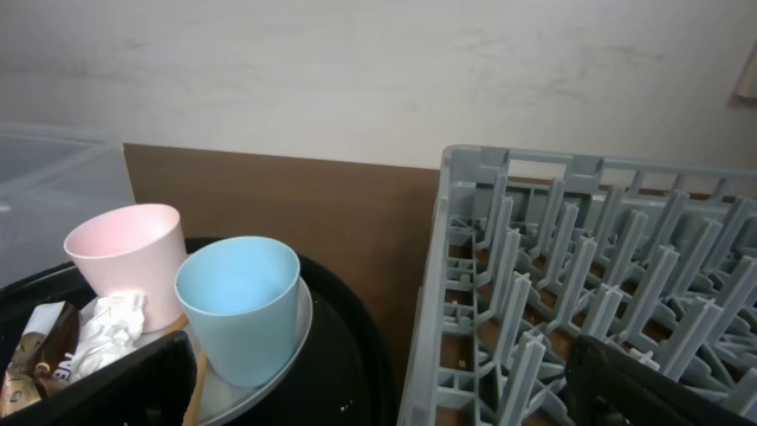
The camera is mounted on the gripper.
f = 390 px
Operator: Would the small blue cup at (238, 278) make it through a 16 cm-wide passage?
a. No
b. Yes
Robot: b
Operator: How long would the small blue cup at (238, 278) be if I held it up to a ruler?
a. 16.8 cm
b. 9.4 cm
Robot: b
